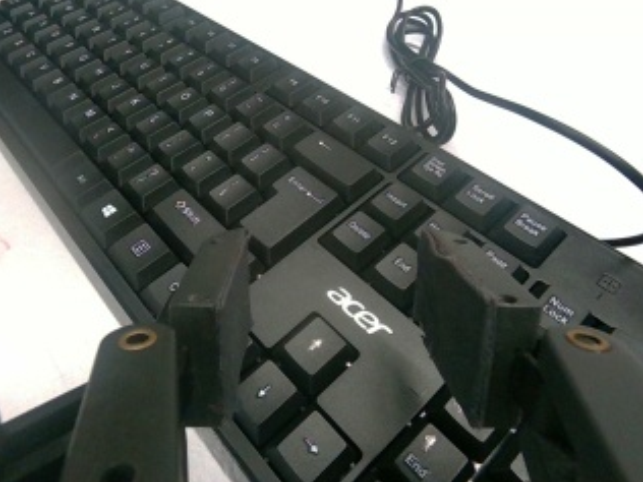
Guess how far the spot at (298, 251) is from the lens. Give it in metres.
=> Approximately 0.150 metres.
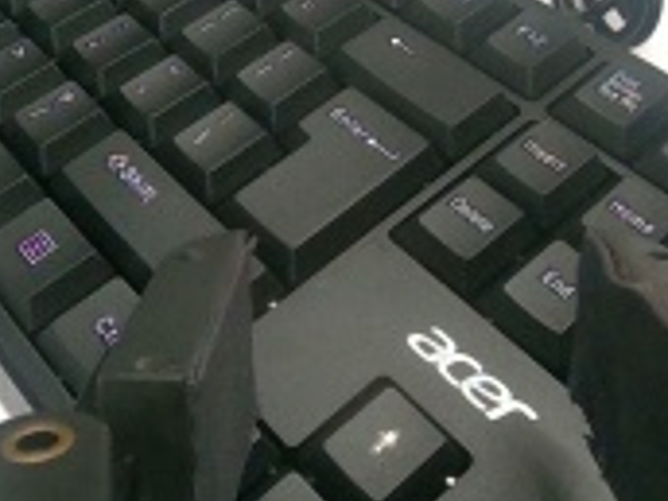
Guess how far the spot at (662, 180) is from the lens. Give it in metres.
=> Approximately 0.148 metres.
